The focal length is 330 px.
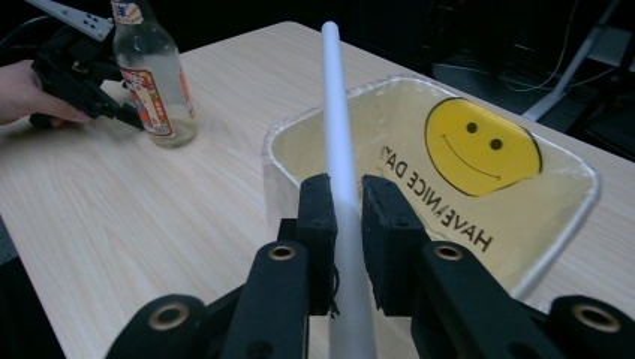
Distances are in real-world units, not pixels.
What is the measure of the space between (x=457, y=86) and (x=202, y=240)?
5.926 ft

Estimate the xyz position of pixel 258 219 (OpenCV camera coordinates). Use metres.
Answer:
(-0.061, 0.042, 0.339)

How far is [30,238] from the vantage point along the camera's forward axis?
311mm

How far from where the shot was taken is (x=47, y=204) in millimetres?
341

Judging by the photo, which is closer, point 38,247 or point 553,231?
point 553,231

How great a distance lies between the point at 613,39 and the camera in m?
1.475

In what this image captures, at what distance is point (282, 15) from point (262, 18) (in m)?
0.112

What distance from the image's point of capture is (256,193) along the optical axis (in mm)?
365

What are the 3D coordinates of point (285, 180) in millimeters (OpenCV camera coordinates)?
(-18, 1, 183)

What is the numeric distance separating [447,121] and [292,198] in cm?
15.0

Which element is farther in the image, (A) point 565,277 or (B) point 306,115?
(A) point 565,277

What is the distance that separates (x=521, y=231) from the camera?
220 millimetres

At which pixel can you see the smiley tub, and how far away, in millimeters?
(584, 195), 182 millimeters

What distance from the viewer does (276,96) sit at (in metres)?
0.510

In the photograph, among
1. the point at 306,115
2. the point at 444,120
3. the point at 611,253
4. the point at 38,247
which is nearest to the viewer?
the point at 306,115

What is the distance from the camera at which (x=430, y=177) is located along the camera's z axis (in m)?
0.275

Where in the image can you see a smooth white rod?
[339, 127]

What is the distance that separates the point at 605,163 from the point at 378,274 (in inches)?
20.04

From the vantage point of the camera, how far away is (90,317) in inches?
10.28
